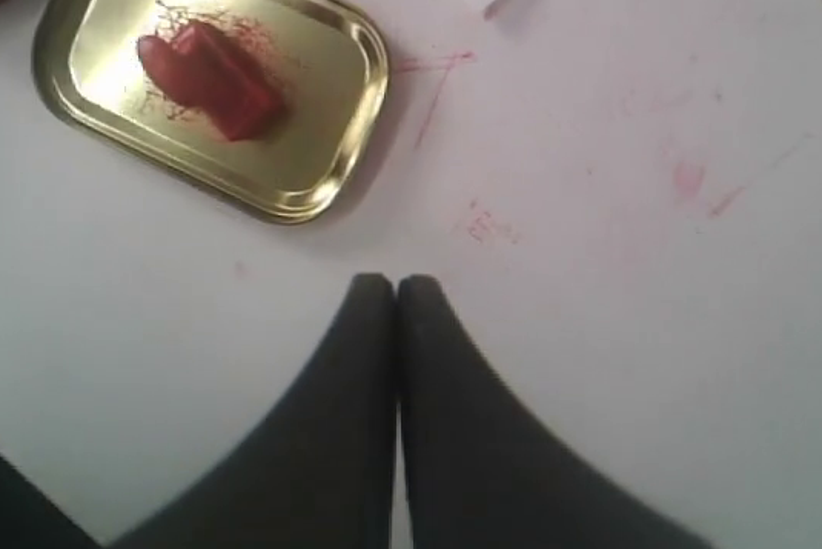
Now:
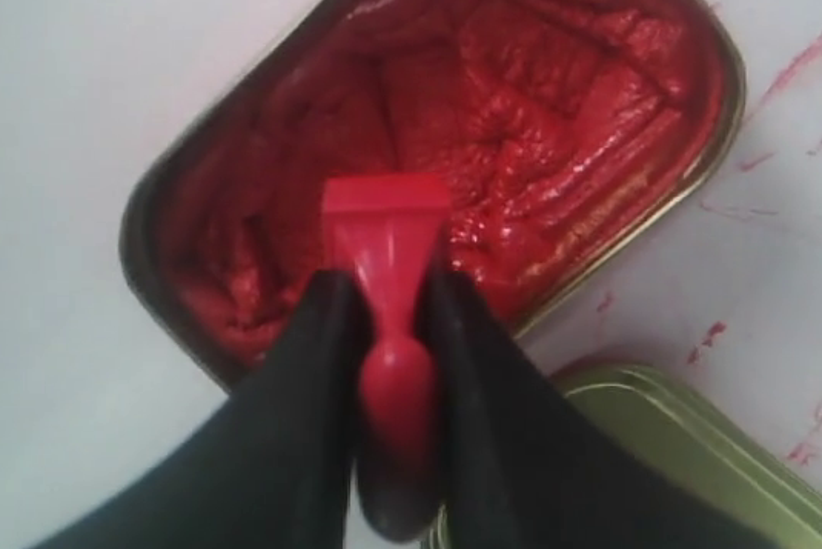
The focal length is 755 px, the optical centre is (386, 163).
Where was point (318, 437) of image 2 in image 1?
on the gripper
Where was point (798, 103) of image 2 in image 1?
out of view
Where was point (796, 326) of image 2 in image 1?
out of view
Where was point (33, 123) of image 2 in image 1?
out of view
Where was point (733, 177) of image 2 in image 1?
out of view
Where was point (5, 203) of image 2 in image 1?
out of view
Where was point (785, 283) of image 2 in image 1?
out of view
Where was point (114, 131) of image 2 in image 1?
out of view
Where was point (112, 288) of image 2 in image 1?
out of view
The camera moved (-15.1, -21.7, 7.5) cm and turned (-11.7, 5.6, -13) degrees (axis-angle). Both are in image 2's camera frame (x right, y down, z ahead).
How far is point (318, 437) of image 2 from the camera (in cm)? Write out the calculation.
Match in image 1: it moves with the camera, so can't triangulate
Depth by eye ≈ 7.8 cm
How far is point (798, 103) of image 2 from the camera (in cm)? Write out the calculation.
Match in image 1: out of view, so can't triangulate
Depth by eye ≈ 17.3 cm
